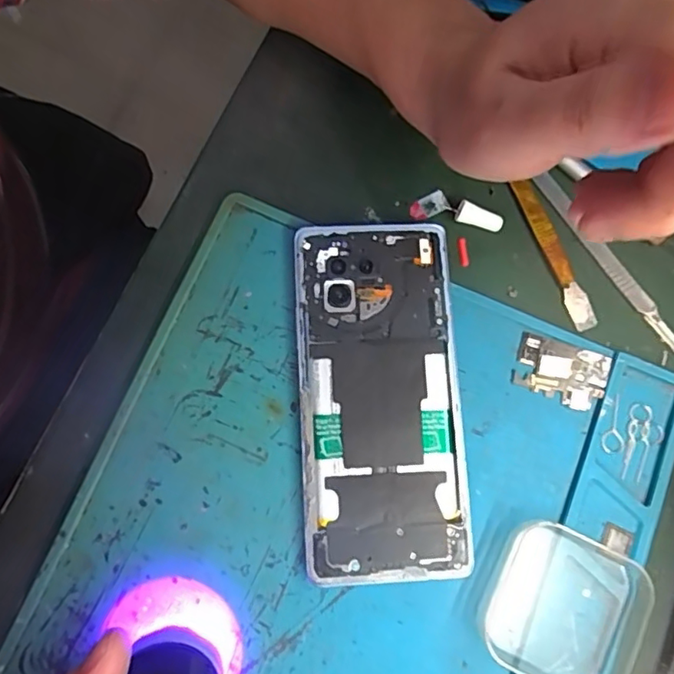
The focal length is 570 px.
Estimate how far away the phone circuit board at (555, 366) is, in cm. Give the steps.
Edge pixels: (516, 358), (606, 386)
Actual span across the view ≈ 4.6 cm
Span in the image = √((606 − 516)² + (386 − 358)²) = 94 px
Depth = focal length × actual span ÷ span in the image = 570 × 4.6 ÷ 94 = 27.9 cm
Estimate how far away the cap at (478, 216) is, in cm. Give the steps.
Edge pixels: (456, 208), (500, 229)
Actual span across the view ≈ 2.5 cm
Span in the image = √((500 − 456)² + (229 − 208)²) = 49 px
Depth = focal length × actual span ÷ span in the image = 570 × 2.5 ÷ 49 = 29.1 cm
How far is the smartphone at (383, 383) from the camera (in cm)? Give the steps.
Edge pixels: (367, 226), (392, 583)
Actual span across the view ≈ 16.7 cm
Span in the image = √((392 − 367)² + (583 − 226)²) = 358 px
Depth = focal length × actual span ÷ span in the image = 570 × 16.7 ÷ 358 = 26.6 cm
